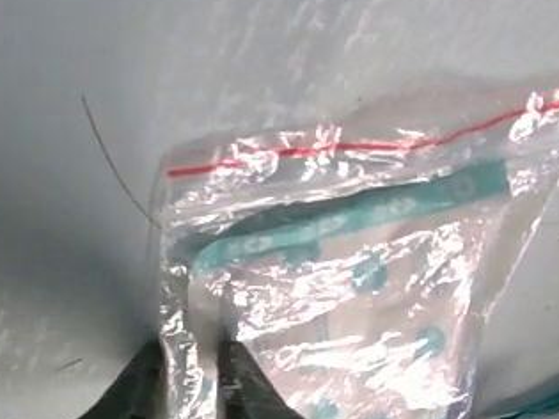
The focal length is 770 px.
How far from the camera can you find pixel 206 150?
114 millimetres

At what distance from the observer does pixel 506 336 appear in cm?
22.5

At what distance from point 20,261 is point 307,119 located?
0.049m

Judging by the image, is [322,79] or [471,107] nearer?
[322,79]

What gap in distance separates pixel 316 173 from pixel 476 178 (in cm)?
3.9

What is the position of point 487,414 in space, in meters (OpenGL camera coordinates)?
(0.071, -0.071, -0.269)

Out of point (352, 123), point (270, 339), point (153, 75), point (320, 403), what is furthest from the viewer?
point (320, 403)

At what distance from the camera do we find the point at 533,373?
262mm

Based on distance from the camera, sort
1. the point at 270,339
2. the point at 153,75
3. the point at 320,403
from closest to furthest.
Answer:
the point at 153,75 → the point at 270,339 → the point at 320,403

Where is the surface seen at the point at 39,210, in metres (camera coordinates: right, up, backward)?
(-0.034, 0.000, -0.106)

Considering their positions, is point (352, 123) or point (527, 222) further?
point (527, 222)

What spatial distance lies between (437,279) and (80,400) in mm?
78

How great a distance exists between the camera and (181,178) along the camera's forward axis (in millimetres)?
115

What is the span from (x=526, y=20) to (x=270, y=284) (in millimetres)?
61

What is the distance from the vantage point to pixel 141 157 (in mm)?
109

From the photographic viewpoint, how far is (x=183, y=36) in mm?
98

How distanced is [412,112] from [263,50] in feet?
0.115

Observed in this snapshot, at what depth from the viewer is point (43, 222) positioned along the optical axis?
0.355 feet

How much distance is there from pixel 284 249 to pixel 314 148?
21 millimetres

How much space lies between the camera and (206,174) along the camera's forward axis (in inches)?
4.62

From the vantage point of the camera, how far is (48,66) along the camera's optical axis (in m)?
0.091

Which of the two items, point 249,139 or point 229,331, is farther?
point 229,331

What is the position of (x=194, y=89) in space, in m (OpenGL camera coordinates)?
(-0.012, 0.016, -0.105)
